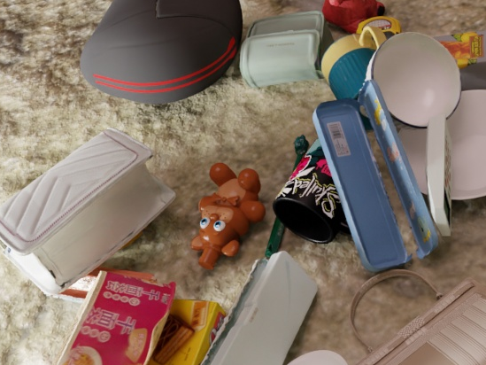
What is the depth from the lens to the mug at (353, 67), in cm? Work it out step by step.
Edge pixels: (373, 26), (337, 99)
Physical size across the view ~ 10.5 cm
Size in the image = sqrt((373 - 337)**2 + (99 - 26)**2) = 81 px
Focal length ~ 810 px
Distance from the camera = focal length * physical size / size in the image = 810 * 10.5 / 81 = 105.0 cm
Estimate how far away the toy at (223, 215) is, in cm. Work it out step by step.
Edge pixels: (226, 164), (205, 269)
Physical size across the view ~ 13.0 cm
Size in the image = sqrt((226 - 205)**2 + (269 - 164)**2) = 107 px
Distance from the camera = focal length * physical size / size in the image = 810 * 13.0 / 107 = 98.4 cm
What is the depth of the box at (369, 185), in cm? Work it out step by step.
Edge pixels: (341, 99), (404, 264)
Physical size across the view ~ 19.6 cm
Size in the image = sqrt((404 - 341)**2 + (264 - 99)**2) = 177 px
Distance from the camera = focal length * physical size / size in the image = 810 * 19.6 / 177 = 89.7 cm
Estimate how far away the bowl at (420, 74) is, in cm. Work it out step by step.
Edge pixels: (415, 32), (415, 127)
Physical size across the view ~ 11.5 cm
Size in the image = 127 - 32 = 95 px
Distance from the camera = focal length * physical size / size in the image = 810 * 11.5 / 95 = 98.1 cm
